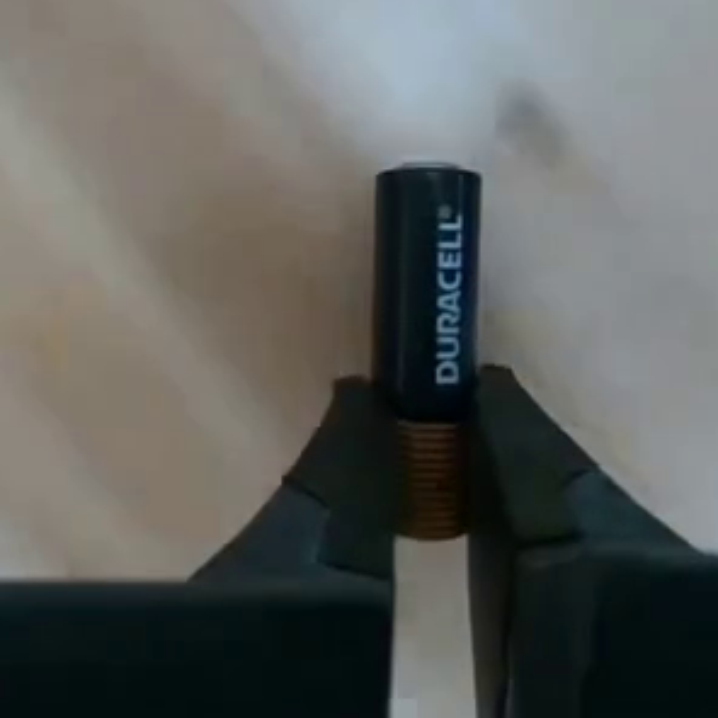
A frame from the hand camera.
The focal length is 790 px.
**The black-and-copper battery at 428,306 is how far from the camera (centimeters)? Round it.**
I'd estimate 10 cm.

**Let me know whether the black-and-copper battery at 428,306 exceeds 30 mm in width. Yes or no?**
No.

